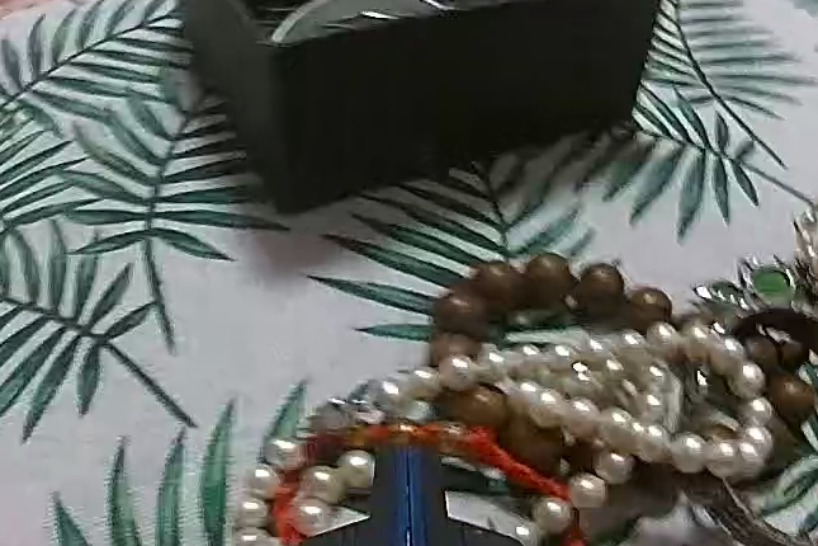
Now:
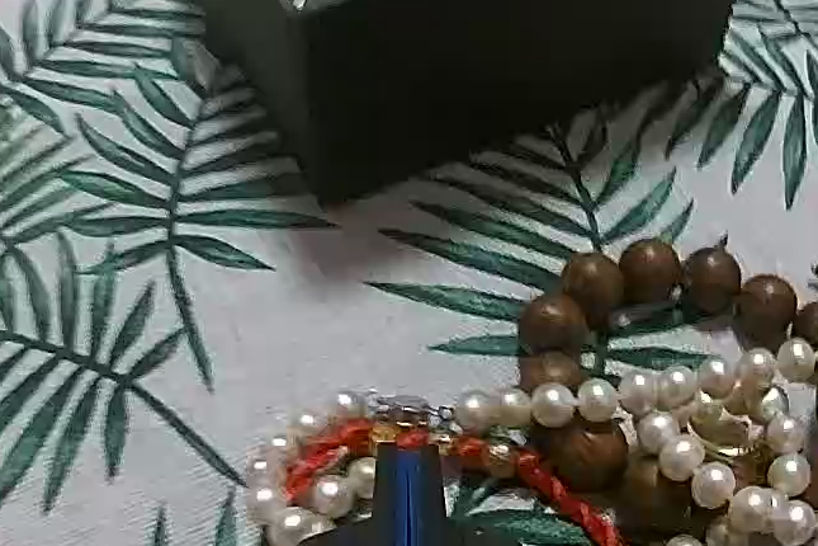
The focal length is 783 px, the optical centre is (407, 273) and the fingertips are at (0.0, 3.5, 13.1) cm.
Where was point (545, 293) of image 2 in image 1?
[455, 290]
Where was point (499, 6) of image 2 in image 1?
[445, 55]
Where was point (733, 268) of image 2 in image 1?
[618, 280]
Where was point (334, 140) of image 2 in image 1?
[294, 159]
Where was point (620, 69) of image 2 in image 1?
[546, 116]
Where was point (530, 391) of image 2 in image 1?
[437, 366]
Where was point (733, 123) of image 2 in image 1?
[639, 168]
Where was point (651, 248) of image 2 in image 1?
[547, 260]
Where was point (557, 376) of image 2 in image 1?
[458, 353]
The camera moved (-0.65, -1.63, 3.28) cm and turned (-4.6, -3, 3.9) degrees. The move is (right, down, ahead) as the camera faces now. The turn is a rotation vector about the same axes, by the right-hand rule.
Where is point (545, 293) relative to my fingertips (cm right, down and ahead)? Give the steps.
Match in image 1: (455, 290)
Lens distortion: small
With the camera's turn undone = (455, 290) rotated by (4.6, 3, -3.9) degrees = (495, 222)
Parallax in y = 222 − 293 = -71 px
Pixels from centre = 222 − 273 = -51 px
Depth = (focal length × move down − pixels from centre × move ahead) / parallax = (783 × (-1.63) − (-51) × 3.28) / (-71) = (-1276.29 − (-167.28)) / (-71) = -1109.01 / (-71) = 15.6 cm
Right of the camera = (x − centre x) × depth / focal length = (545 − 407) × 15.6 / 783 = 2.7 cm
Down from the camera = (y − centre y) × depth / focal length = (293 − 273) × 15.6 / 783 = 0.4 cm
Offset = (right, down, depth) − fingertips = (2.7, 0.4, 15.6) − (0.0, 3.5, 13.1) = (2.7, -3.1, 2.5) cm
Between the fingers? no
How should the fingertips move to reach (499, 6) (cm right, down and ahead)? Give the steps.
Match in image 1: (445, 55)
Lens distortion: too large to triangulate
Depth ≈ 15.8 cm
Right of the camera ≈ 1.9 cm
Down from the camera ≈ -5.6 cm
Offset = (right, down, depth) − fingertips = (1.9, -5.6, 15.8) − (0.0, 3.5, 13.1) = (1.9, -9.1, 2.7) cm
Between the fingers? no
